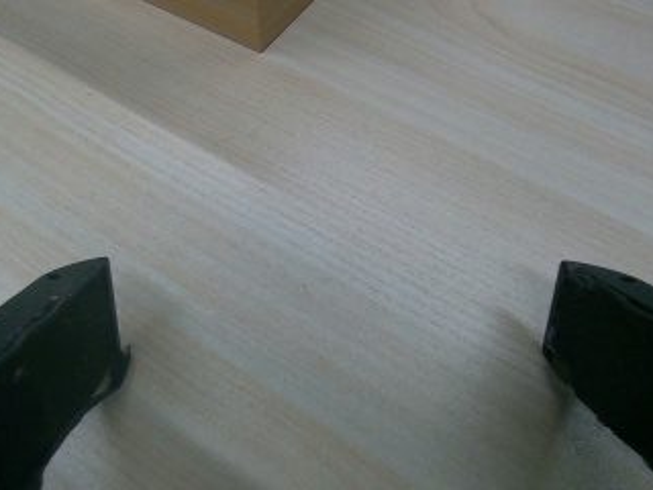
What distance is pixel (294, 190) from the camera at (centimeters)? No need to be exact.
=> Along the camera's viewing axis, pixel (294, 190) is 12 centimeters out.
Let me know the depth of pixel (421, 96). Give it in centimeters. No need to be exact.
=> The z-distance from the camera to pixel (421, 96) is 13 centimeters.
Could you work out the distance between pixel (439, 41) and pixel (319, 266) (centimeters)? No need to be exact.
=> Going straight from pixel (439, 41) to pixel (319, 266) covers 9 centimeters.
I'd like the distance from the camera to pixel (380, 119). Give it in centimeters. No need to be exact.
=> Pixel (380, 119) sits 13 centimeters from the camera.
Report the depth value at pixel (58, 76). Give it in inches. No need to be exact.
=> The distance between the lens and pixel (58, 76) is 5 inches.
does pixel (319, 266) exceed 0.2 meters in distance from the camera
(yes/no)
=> No.
